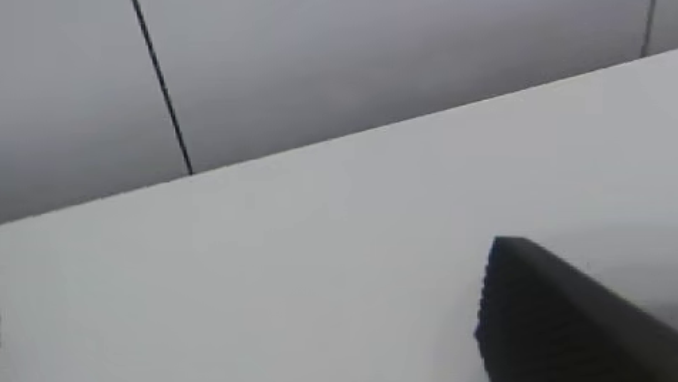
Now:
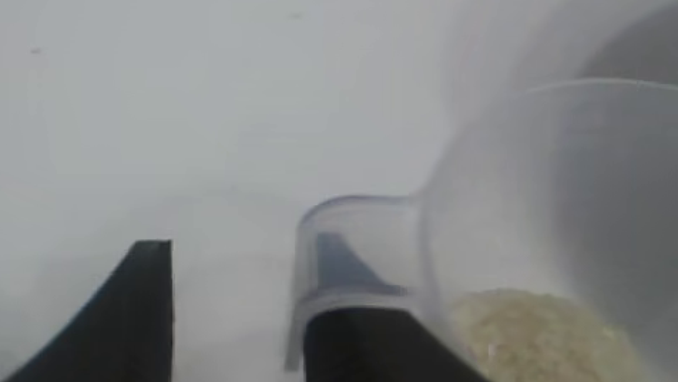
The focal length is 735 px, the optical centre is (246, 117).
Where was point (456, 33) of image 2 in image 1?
[434, 333]
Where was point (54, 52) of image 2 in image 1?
[164, 338]
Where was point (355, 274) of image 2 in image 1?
on the gripper
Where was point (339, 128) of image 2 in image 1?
out of view
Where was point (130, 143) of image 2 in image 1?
out of view
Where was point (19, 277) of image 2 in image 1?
out of view
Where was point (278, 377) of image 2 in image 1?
out of view
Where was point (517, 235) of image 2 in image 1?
out of view
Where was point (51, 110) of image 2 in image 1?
out of view
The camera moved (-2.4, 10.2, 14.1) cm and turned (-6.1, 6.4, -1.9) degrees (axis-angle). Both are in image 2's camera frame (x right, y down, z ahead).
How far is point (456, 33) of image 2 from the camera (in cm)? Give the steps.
Same point in image 1: (434, 333)
Lens distortion: small
With the camera's turn undone = (434, 333) rotated by (6.1, -6.4, 1.9) degrees = (339, 251)
Disparity in y = 251 − 33 = 218 px
Pixels from centre = 251 − 117 = 134 px
Depth = (focal length × move down − pixels from centre × move ahead) / disparity = (735 × 10.2 − 134 × 14.1) / 218 = (7497 − 1889.4) / 218 = 5607.6 / 218 = 25.7 cm
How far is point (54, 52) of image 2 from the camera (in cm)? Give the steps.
Same point in image 1: (164, 338)
Lens distortion: small
With the camera's turn undone = (164, 338) rotated by (6.1, -6.4, 1.9) degrees = (77, 254)
Disparity in y = 254 − 52 = 202 px
Pixels from centre = 254 − 117 = 137 px
Depth = (focal length × move down − pixels from centre × move ahead) / disparity = (735 × 10.2 − 137 × 14.1) / 202 = (7497 − 1931.7) / 202 = 5565.3 / 202 = 27.6 cm
